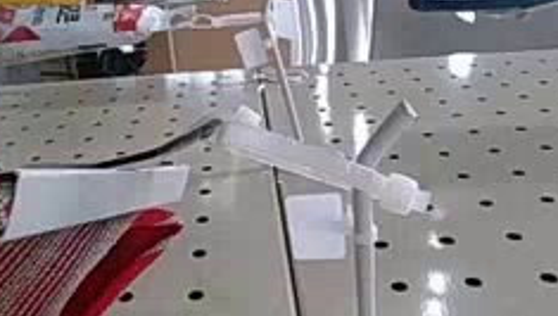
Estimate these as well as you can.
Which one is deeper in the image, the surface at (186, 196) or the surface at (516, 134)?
The surface at (516, 134).
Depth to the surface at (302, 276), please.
Roughly 211 mm.
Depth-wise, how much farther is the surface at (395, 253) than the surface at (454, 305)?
Roughly 30 mm.
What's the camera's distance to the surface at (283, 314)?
Roughly 191 mm.
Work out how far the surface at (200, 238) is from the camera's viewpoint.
Roughly 235 mm.
